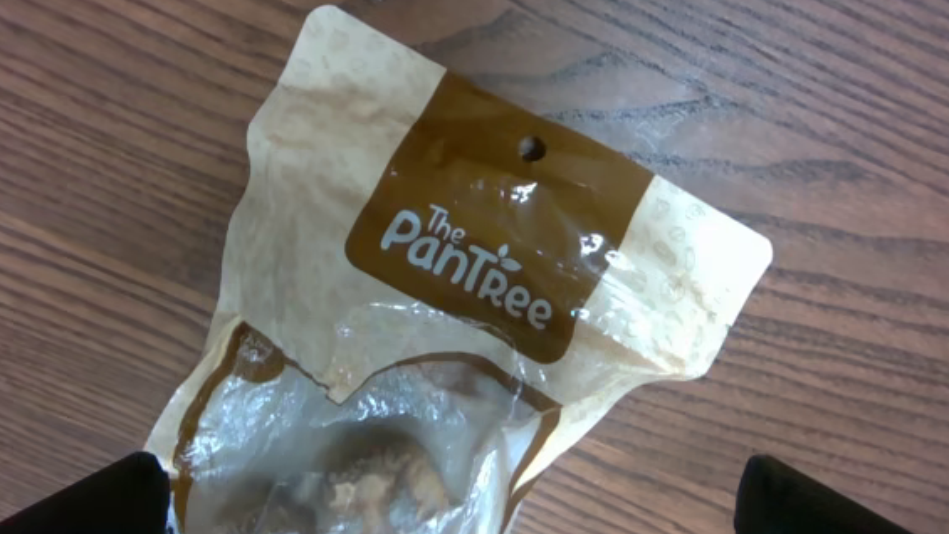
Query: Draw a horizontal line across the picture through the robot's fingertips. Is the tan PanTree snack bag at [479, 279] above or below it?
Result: above
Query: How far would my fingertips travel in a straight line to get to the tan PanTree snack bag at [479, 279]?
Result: 7.1 centimetres
